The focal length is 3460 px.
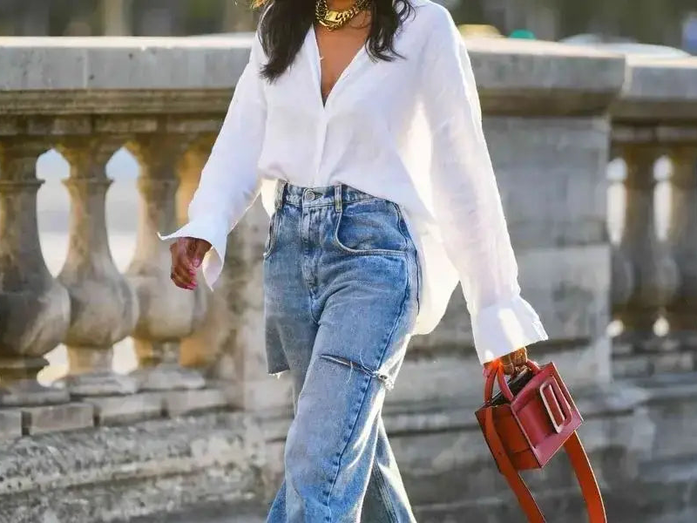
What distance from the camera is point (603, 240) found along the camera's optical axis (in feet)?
37.7

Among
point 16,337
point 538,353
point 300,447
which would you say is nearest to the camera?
point 300,447

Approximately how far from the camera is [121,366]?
56.5 ft

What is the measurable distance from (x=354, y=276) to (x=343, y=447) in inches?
14.5

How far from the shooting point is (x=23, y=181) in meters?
9.50

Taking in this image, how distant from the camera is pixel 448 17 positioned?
25.0ft

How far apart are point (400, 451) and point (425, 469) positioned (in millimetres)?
143

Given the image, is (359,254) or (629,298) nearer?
(359,254)

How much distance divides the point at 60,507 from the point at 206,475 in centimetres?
66

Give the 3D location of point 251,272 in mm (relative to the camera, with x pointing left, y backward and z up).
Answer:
(285, -10140, -32)

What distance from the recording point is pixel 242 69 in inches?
383

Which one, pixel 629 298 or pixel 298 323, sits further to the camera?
pixel 629 298

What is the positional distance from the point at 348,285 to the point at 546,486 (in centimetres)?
411

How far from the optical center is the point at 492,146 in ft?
35.7

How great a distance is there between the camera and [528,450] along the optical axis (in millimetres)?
7560

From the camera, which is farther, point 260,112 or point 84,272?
point 84,272

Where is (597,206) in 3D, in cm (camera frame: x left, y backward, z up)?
(-82, -1141, 18)

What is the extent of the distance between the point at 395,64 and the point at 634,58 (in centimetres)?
468

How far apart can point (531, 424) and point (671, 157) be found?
16.0 feet

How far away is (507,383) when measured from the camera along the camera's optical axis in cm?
771

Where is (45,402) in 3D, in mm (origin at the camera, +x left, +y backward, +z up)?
(845, -9645, -393)

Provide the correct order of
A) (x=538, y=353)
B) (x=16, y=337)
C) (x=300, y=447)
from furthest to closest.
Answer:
(x=538, y=353) → (x=16, y=337) → (x=300, y=447)

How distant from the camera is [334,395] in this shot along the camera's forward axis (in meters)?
7.21
